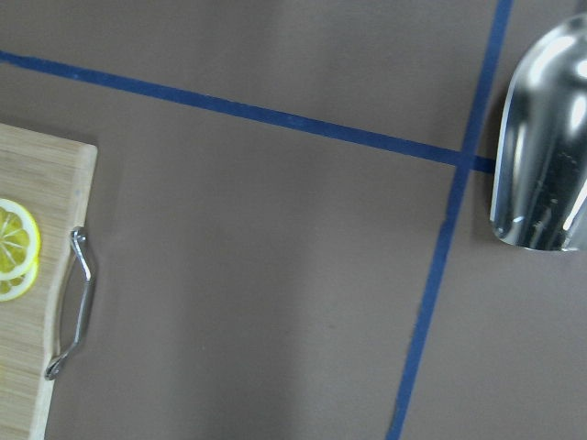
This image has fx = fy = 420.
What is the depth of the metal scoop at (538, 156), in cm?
26.5
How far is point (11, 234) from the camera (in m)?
0.300
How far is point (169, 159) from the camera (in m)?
0.311
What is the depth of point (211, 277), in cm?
31.5
